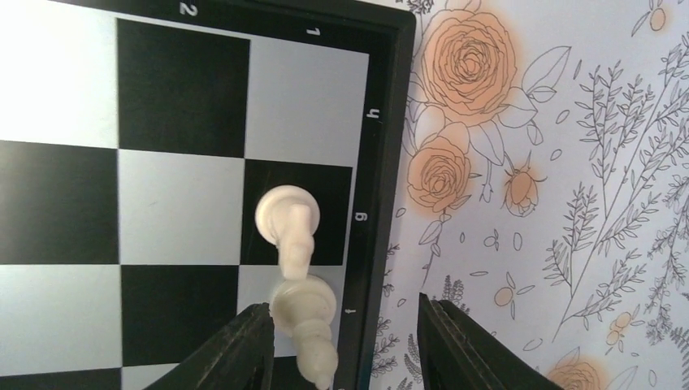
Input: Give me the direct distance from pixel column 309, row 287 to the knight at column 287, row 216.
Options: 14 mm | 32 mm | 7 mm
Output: 32 mm
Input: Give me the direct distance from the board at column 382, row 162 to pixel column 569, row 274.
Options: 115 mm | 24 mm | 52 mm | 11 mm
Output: 115 mm
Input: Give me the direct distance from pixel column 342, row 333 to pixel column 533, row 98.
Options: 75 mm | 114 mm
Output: 114 mm
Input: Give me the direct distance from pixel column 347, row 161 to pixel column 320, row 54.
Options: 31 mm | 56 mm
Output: 31 mm
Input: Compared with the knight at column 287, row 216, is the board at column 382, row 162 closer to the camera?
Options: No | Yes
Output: No
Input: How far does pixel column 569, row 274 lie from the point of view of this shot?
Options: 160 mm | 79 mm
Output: 160 mm
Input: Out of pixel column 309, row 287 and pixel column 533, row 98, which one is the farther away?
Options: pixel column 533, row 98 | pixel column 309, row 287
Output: pixel column 533, row 98
